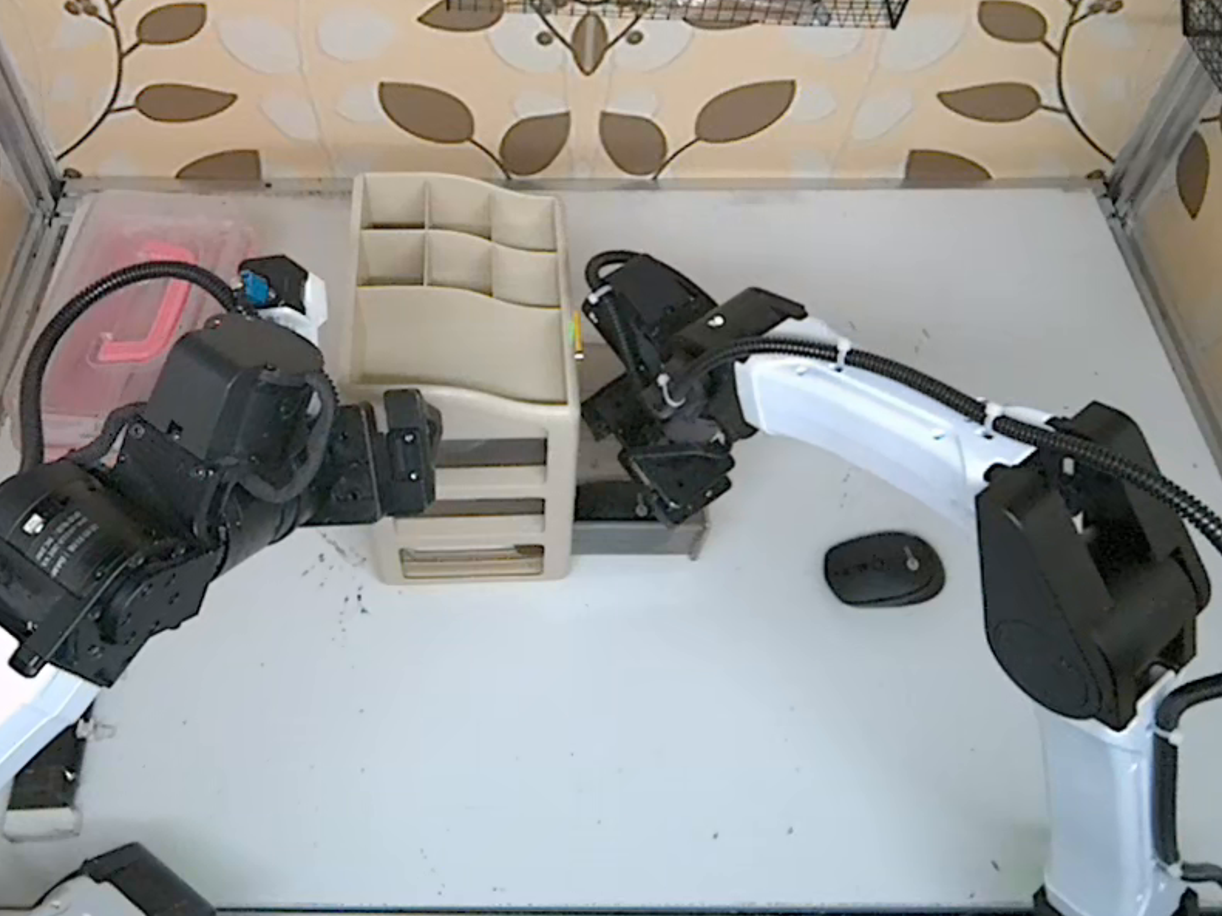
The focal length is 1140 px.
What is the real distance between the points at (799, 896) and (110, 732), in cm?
51.5
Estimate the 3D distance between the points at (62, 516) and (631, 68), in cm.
82.9
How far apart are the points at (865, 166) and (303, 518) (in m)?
0.873
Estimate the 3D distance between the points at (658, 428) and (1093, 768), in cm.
32.8
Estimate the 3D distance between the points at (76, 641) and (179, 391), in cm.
10.9
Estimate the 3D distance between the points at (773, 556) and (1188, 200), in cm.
63.4
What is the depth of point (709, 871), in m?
0.807
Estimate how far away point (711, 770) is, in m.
0.848
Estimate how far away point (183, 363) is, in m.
0.485
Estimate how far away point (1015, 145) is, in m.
1.220
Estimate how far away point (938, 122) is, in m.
1.203
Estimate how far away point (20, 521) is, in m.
0.454
